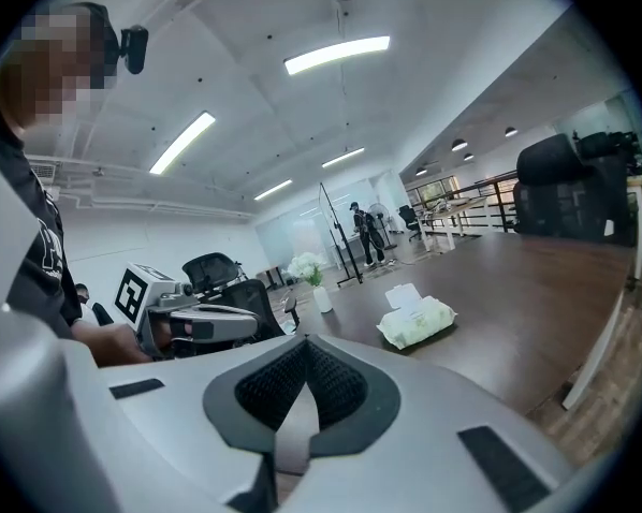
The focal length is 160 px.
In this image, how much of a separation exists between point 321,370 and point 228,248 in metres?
4.853

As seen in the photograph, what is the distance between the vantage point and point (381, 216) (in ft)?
16.395

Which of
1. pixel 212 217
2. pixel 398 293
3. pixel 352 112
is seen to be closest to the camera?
pixel 398 293

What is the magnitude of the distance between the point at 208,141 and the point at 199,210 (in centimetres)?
155.3

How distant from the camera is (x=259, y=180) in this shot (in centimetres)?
476.2

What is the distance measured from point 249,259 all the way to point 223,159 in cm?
296.6

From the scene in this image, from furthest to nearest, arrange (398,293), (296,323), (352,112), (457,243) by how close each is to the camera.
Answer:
1. (352,112)
2. (457,243)
3. (296,323)
4. (398,293)

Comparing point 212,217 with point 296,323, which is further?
point 212,217

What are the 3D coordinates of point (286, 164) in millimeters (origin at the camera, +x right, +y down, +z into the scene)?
(-1039, -2811, 4522)

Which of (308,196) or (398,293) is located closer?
(398,293)

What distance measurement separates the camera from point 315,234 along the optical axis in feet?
17.284

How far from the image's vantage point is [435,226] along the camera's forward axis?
14.249 feet

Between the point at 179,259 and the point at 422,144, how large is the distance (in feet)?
19.316

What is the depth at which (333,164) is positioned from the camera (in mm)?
4969

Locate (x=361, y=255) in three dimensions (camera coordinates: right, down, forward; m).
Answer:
(1.218, -0.018, 4.865)

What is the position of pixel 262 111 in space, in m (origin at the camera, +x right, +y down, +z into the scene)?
(-1.074, -2.788, 2.377)

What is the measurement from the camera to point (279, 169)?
4.619 meters

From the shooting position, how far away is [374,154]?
15.657 feet

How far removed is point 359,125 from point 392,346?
5.354 meters

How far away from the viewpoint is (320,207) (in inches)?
202.67

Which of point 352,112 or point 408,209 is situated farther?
point 408,209

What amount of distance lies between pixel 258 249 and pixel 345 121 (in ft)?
15.619

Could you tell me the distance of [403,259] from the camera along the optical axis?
11.109 ft
